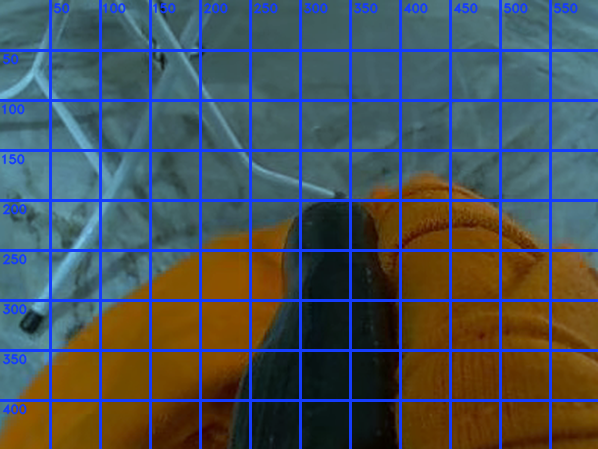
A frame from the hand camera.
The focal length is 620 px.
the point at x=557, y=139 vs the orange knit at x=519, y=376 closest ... the orange knit at x=519, y=376
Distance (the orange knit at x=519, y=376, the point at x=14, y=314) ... 1.08m
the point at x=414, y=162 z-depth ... 1.36m
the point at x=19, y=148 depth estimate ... 1.24m
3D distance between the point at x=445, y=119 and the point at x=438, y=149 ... 0.12m
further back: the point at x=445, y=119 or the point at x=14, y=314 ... the point at x=445, y=119
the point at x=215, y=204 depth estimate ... 1.23m
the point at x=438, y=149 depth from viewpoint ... 1.40m
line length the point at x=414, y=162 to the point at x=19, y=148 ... 0.81m
